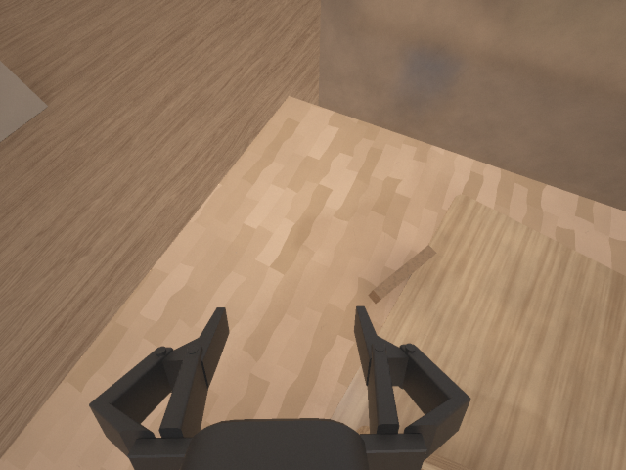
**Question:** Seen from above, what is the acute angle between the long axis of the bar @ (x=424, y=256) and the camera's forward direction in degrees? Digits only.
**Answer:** 53

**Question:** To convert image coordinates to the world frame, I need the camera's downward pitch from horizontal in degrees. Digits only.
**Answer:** 65

